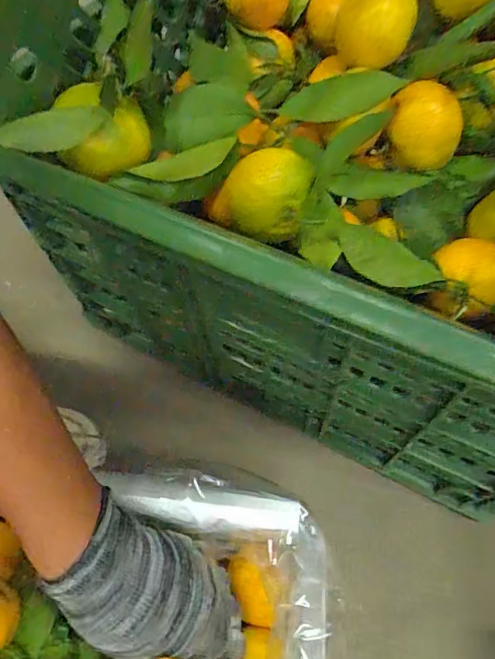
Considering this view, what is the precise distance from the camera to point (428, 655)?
0.41m

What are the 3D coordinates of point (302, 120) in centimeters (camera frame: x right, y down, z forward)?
(4.0, -15.3, 34.4)

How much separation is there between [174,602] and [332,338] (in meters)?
0.18

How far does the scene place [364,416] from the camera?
0.41 meters

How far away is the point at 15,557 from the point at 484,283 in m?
0.37

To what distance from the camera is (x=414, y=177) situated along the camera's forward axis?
1.114ft

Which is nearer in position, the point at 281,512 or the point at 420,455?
the point at 281,512

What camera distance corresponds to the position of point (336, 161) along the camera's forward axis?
339 millimetres

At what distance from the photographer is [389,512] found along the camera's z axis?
466 mm

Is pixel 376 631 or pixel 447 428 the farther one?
pixel 376 631

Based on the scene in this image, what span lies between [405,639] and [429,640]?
21 millimetres

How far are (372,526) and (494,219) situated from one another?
0.31 meters

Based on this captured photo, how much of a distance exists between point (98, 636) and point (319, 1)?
478mm

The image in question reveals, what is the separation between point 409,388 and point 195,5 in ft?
1.10

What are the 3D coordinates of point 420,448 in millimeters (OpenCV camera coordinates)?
(145, 100, 396)

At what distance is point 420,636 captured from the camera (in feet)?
1.37

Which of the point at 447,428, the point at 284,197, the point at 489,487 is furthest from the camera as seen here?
the point at 489,487

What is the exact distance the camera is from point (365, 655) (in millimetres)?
408

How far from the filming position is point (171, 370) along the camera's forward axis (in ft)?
1.85

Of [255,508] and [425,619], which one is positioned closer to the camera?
[255,508]

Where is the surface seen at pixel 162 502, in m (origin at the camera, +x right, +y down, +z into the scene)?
(-0.056, 0.114, 0.309)

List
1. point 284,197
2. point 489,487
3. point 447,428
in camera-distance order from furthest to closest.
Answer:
point 489,487
point 447,428
point 284,197

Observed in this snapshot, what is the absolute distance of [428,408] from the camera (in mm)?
337
